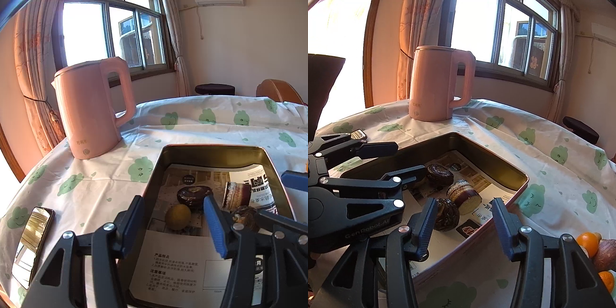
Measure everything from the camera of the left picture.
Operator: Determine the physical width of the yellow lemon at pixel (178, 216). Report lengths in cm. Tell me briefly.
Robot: Around 2.7 centimetres across.
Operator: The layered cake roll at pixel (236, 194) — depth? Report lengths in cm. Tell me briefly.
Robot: About 14.6 centimetres from the camera.
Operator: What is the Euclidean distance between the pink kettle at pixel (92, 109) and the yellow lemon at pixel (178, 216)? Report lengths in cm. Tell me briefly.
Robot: Somewhere around 27.0 centimetres.
